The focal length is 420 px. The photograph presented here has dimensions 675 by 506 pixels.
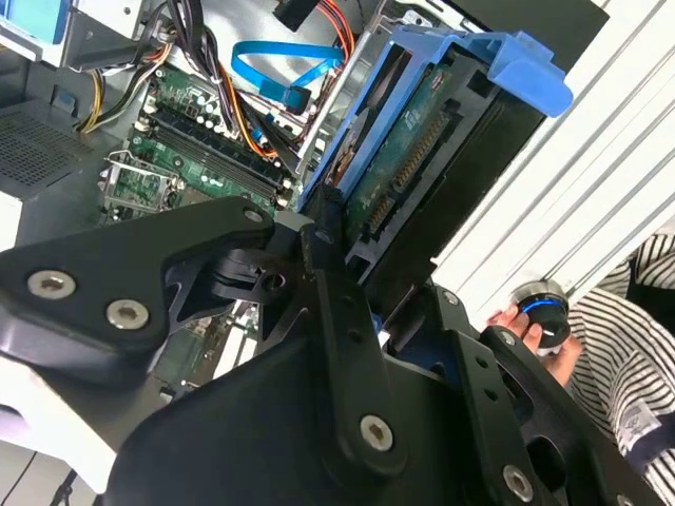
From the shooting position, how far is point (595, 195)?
440 millimetres

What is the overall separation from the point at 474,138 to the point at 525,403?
2.64 inches

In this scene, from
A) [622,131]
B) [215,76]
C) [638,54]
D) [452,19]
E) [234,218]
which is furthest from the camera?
[622,131]

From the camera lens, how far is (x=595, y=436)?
9.1 centimetres

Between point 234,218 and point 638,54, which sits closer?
point 234,218

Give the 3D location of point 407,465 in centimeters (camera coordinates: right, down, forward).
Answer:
(1.1, 3.4, 6.6)

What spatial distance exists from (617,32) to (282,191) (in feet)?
1.102

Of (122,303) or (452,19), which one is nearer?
(122,303)

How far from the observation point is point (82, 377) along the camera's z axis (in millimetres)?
63

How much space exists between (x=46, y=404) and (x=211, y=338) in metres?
0.456

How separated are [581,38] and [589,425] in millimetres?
205

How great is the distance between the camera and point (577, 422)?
0.093 meters

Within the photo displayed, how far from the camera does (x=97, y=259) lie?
7.3cm

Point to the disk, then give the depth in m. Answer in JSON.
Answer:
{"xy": [407, 157], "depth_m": 0.116}

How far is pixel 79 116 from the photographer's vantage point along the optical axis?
0.410m

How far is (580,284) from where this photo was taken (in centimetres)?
49.6

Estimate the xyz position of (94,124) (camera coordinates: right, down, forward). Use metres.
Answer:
(-0.229, -0.120, 0.394)

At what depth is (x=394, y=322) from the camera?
133 millimetres
